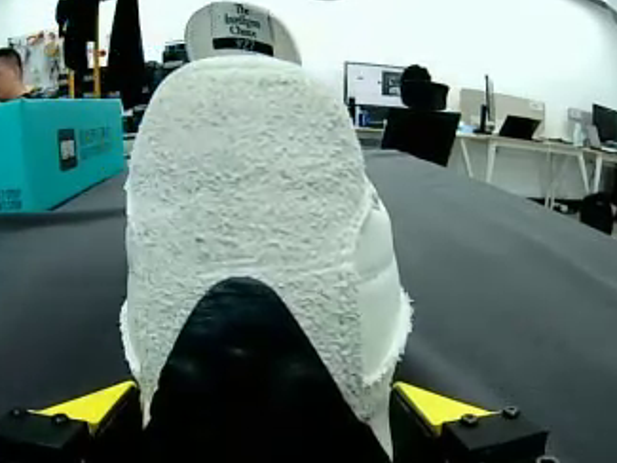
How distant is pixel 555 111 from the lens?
340.3 centimetres

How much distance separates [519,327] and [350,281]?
0.163 m

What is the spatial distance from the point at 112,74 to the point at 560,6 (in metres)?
4.219

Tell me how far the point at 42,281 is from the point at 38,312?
0.049 m

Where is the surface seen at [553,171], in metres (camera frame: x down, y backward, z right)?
(-0.620, -3.584, 2.561)

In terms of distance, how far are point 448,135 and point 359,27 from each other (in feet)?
4.801

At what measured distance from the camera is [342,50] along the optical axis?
3.027 meters

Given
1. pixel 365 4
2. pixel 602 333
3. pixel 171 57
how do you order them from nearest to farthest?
1. pixel 602 333
2. pixel 171 57
3. pixel 365 4

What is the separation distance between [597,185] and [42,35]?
5.408m

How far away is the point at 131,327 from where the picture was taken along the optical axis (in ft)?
0.290

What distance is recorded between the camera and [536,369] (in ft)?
0.537

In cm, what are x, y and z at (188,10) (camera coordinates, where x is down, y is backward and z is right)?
(-179.3, -277.5, -92.0)

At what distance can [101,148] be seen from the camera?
0.592m

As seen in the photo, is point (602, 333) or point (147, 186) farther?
point (602, 333)

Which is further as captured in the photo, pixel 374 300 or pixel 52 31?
pixel 52 31

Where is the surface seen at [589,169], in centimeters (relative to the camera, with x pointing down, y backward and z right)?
(-63.7, -337.1, 292.4)

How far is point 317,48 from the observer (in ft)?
9.845

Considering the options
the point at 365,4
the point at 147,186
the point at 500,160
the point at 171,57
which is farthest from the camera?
the point at 500,160

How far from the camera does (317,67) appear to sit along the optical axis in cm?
304.2

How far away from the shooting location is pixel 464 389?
0.503 feet

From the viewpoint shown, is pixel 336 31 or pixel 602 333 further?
pixel 336 31

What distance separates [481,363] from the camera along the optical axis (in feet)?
0.562

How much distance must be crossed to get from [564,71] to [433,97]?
100.59 inches
